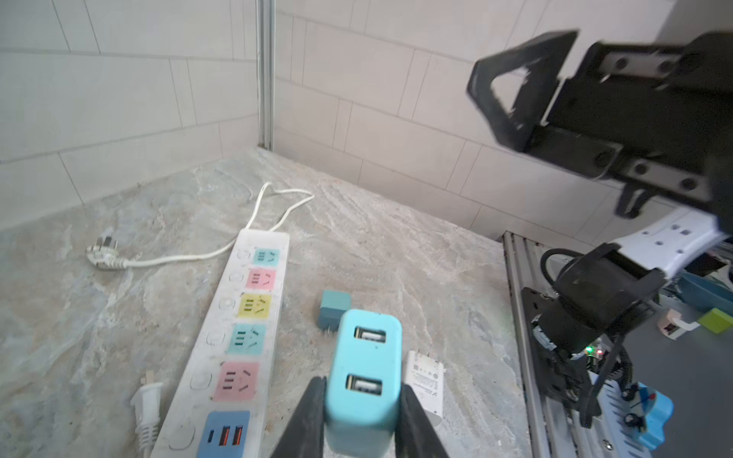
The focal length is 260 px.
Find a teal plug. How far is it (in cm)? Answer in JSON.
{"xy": [365, 379], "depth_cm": 8.5}
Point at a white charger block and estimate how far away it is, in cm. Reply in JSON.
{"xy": [423, 369], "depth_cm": 29.2}
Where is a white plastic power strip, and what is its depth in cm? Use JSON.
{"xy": [215, 418], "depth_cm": 21.5}
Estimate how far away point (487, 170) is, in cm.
61.3
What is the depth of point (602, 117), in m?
0.16
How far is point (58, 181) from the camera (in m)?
0.40
